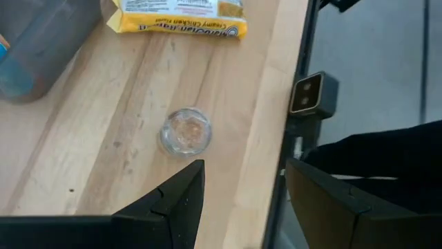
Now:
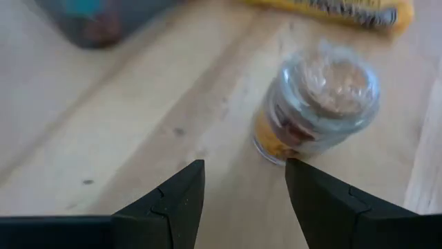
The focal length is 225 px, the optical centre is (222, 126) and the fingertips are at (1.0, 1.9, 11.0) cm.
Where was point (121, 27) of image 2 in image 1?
[47, 83]
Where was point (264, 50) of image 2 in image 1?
[158, 70]
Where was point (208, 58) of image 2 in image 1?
[120, 84]
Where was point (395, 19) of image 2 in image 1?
[237, 32]
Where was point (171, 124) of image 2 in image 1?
[110, 140]
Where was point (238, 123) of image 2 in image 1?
[152, 128]
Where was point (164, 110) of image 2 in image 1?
[102, 132]
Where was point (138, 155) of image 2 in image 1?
[96, 165]
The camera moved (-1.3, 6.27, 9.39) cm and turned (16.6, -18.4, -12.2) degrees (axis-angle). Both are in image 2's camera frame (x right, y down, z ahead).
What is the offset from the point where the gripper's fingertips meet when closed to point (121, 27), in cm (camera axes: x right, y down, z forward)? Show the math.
Match in image 1: (47, 83)
Lens distortion: small
With the camera's turn undone = (47, 83) rotated by (-16.6, 18.4, 12.2) degrees = (149, 128)
Disparity in y = 128 - 27 = 101 px
Pixels from centre = 128 - 126 = 2 px
Depth = (focal length * move down - pixels from centre * move ahead) / disparity = (225 * 6.27 - 2 * 9.39) / 101 = (1410.75 - 18.78) / 101 = 1391.97 / 101 = 13.8 cm
Right of the camera ~ -6.3 cm
Down from the camera ~ -6.2 cm
Offset = (right, down, depth) - fingertips = (-6.3, -6.2, 13.8) - (1.0, 1.9, 11.0) = (-7.3, -8.1, 2.8) cm
If I closed now, would that point be between the fingertips? no
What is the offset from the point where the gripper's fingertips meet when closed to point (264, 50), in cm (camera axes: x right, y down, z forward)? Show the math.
Match in image 1: (158, 70)
Lens distortion: small
With the camera's turn undone = (158, 70) rotated by (-16.6, 18.4, 12.2) degrees = (238, 133)
Disparity in y = 133 - 50 = 83 px
Pixels from centre = 133 - 126 = 7 px
Depth = (focal length * move down - pixels from centre * move ahead) / disparity = (225 * 6.27 - 7 * 9.39) / 83 = (1410.75 - 65.73) / 83 = 1345.02 / 83 = 16.2 cm
Right of the camera = (x - centre x) * depth / focal length = (264 - 222) * 16.2 / 225 = 3.0 cm
Down from the camera = (y - centre y) * depth / focal length = (50 - 126) * 16.2 / 225 = -5.5 cm
Offset = (right, down, depth) - fingertips = (3.0, -5.5, 16.2) - (1.0, 1.9, 11.0) = (2.0, -7.4, 5.2) cm
If I closed now, would that point be between the fingertips? no
